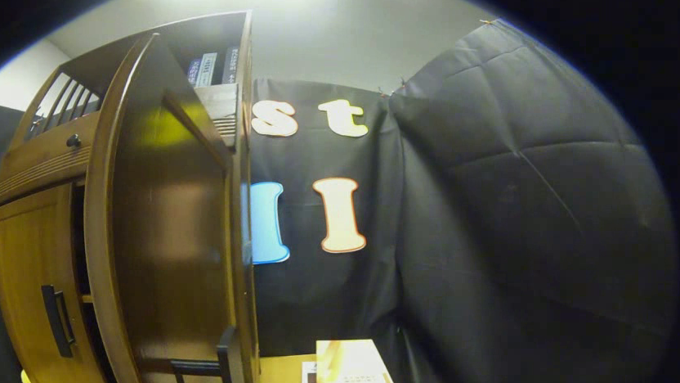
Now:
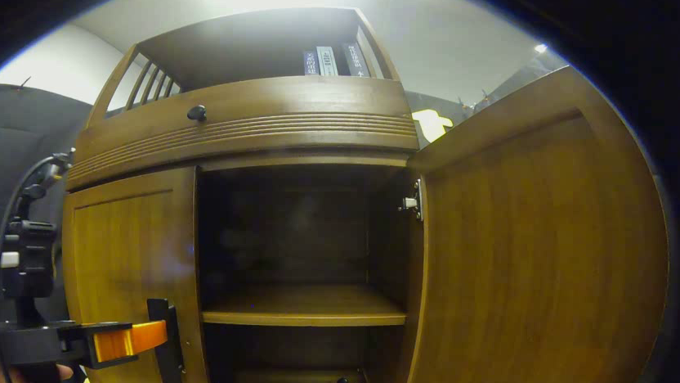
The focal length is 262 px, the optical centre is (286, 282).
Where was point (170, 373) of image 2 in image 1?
[63, 347]
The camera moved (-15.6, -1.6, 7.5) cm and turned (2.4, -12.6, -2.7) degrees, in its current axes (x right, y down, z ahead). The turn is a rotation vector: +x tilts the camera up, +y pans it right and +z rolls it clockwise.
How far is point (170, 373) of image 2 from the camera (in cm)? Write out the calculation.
In image 1: (63, 347)
Lens distortion: too large to triangulate
Depth by eye ≈ 31.4 cm
